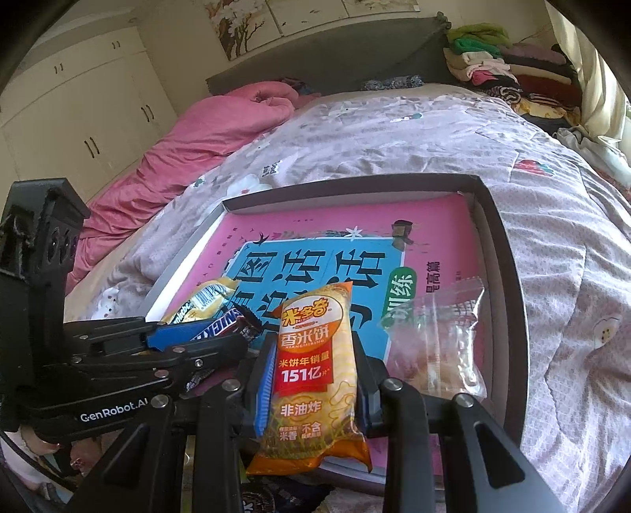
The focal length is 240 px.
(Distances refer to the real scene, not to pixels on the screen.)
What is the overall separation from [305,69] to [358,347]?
2.113m

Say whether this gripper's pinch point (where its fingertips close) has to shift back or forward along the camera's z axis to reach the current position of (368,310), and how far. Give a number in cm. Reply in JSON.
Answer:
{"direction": "forward", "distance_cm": 2.4}

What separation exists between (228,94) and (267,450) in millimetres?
1250

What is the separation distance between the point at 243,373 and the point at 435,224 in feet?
0.575

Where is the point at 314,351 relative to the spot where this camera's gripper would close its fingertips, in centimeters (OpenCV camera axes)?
(-0.1, -0.5, -3.3)

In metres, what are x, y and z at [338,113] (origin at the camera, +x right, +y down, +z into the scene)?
(0.082, -0.519, 0.644)

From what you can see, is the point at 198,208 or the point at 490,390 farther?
the point at 198,208

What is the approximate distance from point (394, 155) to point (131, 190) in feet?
2.276

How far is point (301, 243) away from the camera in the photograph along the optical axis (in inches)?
8.77

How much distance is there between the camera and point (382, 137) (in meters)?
0.405

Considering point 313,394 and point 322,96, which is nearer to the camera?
point 313,394

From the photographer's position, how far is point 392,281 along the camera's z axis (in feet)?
0.528

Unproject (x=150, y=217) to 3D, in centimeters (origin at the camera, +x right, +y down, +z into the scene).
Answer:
(-48.7, -17.5, 59.4)

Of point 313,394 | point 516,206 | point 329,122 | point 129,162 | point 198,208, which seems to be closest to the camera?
point 313,394

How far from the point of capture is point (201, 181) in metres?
0.567

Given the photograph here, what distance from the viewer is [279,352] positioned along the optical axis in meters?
0.104

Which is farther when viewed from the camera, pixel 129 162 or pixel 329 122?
pixel 129 162

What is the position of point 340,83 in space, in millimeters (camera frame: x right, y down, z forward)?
(211, -1467, 1409)

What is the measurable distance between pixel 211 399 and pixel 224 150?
0.790 meters

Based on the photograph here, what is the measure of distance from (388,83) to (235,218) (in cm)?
157.4

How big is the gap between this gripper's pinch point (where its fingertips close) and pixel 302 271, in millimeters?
80

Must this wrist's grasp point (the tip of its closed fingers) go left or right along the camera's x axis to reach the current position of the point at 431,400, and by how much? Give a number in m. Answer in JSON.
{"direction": "right", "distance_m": 0.040}

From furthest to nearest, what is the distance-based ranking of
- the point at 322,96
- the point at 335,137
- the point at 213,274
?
the point at 322,96 → the point at 335,137 → the point at 213,274

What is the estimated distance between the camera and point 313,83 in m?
1.467

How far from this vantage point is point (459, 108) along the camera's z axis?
0.475 meters

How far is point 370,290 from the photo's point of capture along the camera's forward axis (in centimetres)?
16.3

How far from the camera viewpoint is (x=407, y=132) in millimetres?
400
